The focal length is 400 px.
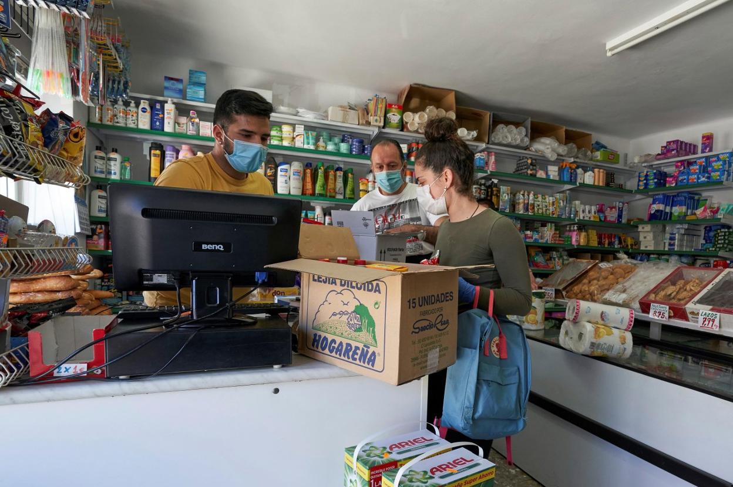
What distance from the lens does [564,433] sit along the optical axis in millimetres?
2318

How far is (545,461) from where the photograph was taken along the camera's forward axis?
2395 millimetres

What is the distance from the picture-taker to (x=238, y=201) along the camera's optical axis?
3.26ft

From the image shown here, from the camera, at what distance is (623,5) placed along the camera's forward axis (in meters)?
2.85

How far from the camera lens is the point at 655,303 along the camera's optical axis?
2348 mm

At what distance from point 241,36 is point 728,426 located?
410 centimetres

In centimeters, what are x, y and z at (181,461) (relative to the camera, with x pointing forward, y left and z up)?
(92, 42, -50)

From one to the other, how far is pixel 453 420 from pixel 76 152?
1.44m

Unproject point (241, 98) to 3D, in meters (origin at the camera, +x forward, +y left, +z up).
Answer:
(1.93, 0.61, 0.70)

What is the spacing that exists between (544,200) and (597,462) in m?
3.74

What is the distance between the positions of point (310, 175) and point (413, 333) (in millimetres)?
3294

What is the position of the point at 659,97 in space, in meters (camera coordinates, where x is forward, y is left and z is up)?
(4.52, -3.31, 1.65)

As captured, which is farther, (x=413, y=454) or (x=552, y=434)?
(x=552, y=434)

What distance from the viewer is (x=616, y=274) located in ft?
9.83

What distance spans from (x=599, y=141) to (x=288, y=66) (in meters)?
4.64

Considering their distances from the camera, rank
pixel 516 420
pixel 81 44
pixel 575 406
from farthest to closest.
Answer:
pixel 575 406 > pixel 81 44 > pixel 516 420

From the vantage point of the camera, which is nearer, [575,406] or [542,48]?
[575,406]

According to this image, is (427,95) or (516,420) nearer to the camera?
(516,420)

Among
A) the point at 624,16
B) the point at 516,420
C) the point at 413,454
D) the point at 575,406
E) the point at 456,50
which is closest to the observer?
the point at 413,454

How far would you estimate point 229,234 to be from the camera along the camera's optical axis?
995 millimetres

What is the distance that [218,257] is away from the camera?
39.2 inches

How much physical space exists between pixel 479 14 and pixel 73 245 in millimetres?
3019

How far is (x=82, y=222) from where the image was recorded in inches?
60.4
